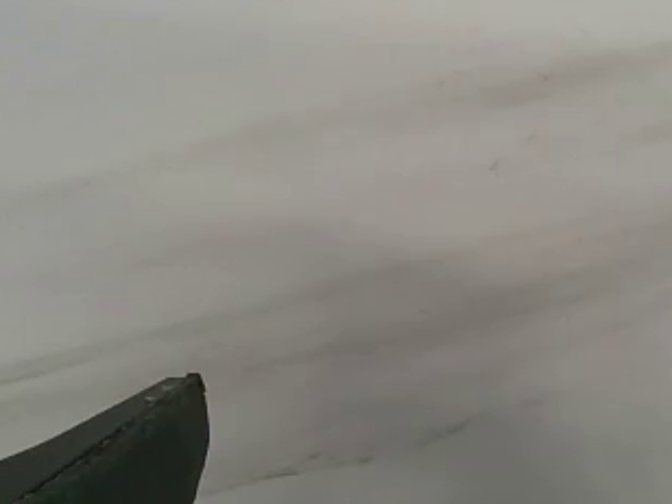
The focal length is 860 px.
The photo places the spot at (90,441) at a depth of 11.4 cm.
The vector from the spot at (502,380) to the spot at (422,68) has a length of 10.6 cm.
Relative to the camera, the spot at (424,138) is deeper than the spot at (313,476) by 4.7 cm.
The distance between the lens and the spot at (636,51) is 25.5 cm.
